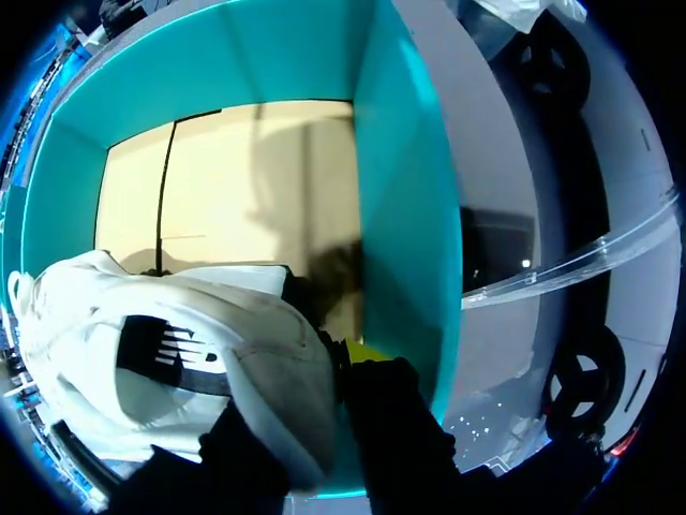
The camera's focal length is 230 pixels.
1. How far away does the spot at [273, 231] sit from the point where this was shot? Tell me briefly.
It's 201 mm away.
2. How far is the spot at [416, 83] from me, looking through this camera? Tell me briefly.
72 mm from the camera.
3. Is the spot at [377, 166] more remote from the camera than the spot at [308, 308]? True or false?
false
4. From where the camera stands, is the spot at [465, 107] or the spot at [198, 92] closer? Tell me briefly.
The spot at [198, 92] is closer.
5. In this picture, how far from the camera is the spot at [327, 216]? Tell me briefly.
That's 205 mm.
